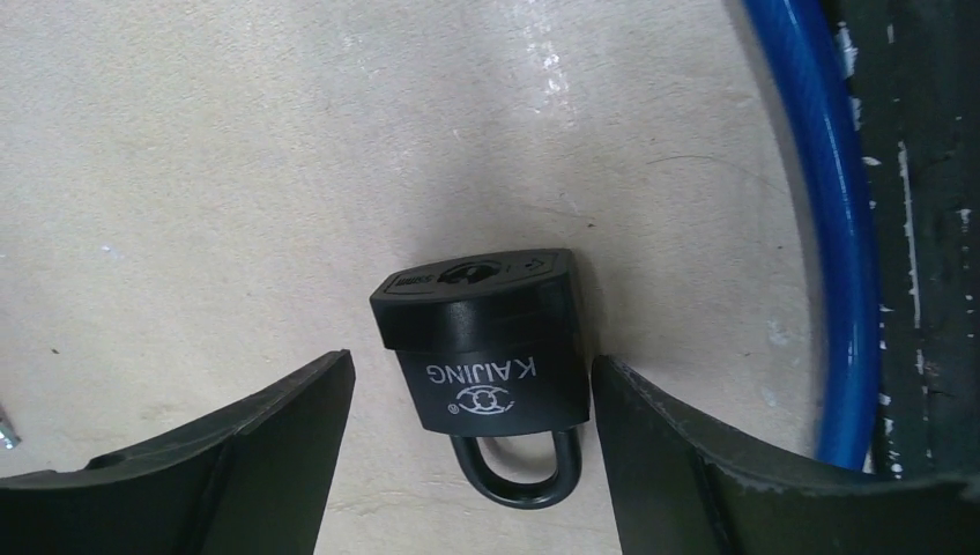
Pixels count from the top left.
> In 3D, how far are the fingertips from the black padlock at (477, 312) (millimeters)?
27 mm
